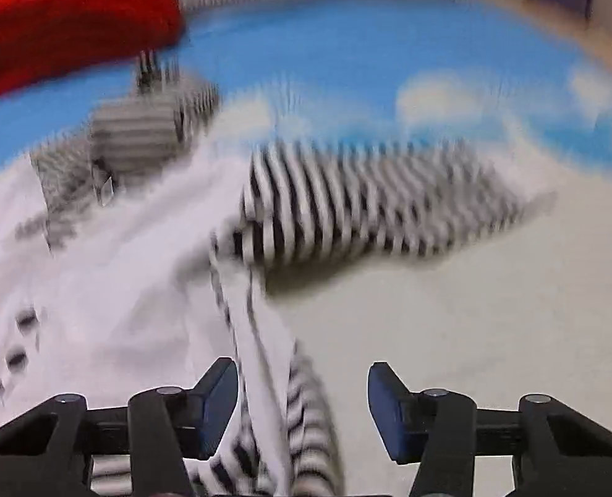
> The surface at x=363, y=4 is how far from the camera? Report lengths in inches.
41.3 in
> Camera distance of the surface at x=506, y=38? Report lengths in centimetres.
84.6 cm
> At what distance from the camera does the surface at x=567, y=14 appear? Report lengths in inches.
41.6 in
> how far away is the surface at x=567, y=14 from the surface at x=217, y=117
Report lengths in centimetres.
111.5 cm
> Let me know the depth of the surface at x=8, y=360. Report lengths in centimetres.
29.9 cm
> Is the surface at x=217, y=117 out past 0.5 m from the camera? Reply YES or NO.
YES
